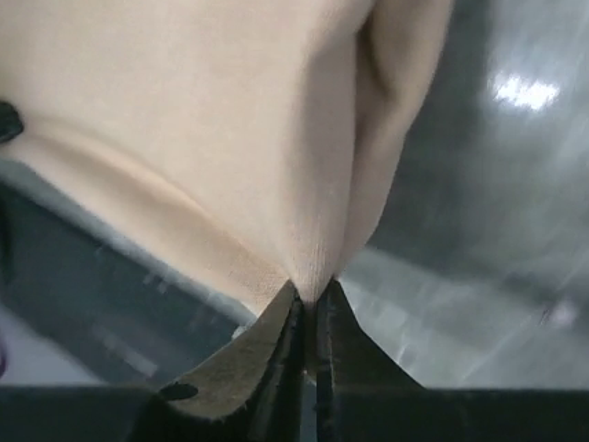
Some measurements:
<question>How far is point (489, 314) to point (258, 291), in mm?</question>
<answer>About 72 mm apart.</answer>
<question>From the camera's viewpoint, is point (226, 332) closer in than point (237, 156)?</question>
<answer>no</answer>
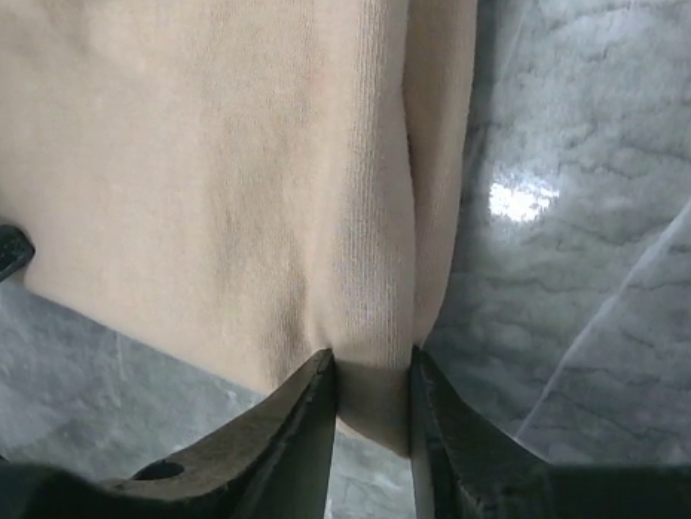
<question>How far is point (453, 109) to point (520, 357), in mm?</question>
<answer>About 56 mm apart.</answer>
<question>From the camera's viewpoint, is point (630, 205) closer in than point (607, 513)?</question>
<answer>no</answer>
